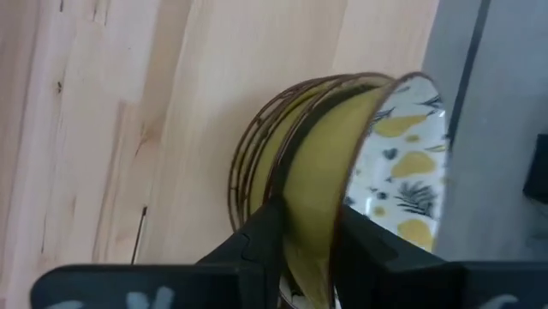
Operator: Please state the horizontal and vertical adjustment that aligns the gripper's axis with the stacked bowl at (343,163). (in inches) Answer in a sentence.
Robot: Move the gripper 0.4 inches right and 1.0 inches up.
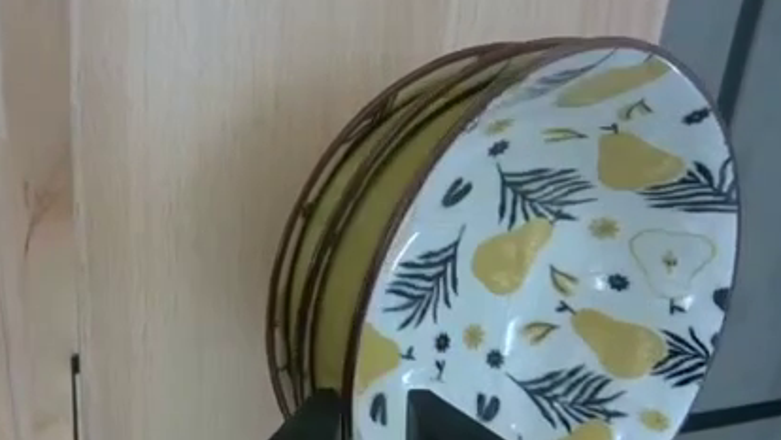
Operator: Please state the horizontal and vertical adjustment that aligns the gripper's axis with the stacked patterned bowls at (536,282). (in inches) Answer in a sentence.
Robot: Move the gripper 1.9 inches right and 0.2 inches up.
